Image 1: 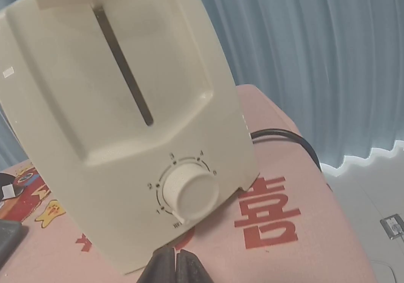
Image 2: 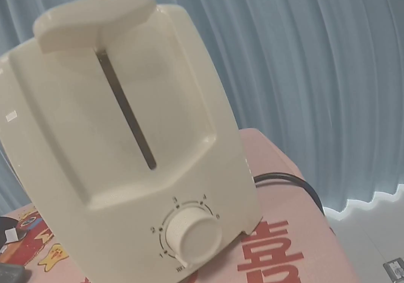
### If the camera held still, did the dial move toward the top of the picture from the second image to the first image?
yes

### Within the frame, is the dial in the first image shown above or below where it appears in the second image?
above

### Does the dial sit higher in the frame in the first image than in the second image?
yes

